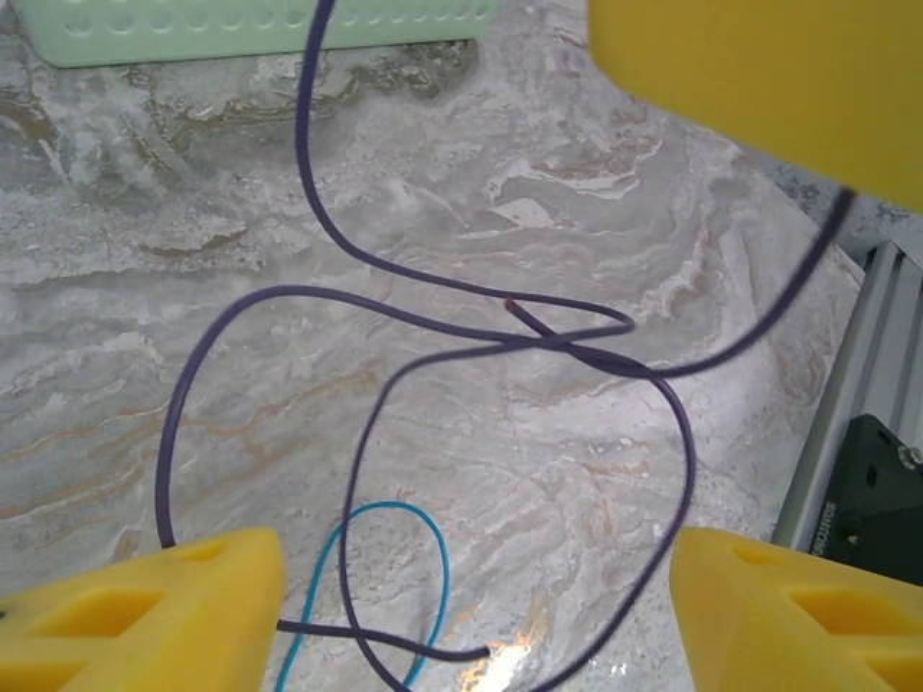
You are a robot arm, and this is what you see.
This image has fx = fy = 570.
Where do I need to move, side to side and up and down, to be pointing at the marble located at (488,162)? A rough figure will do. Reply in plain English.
0 in right and 1 in up, roughly.

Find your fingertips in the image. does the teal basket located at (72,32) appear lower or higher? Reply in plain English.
The teal basket located at (72,32) is higher in the image.

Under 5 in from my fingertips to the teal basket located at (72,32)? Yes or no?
No

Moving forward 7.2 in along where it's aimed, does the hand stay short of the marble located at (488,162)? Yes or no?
Yes

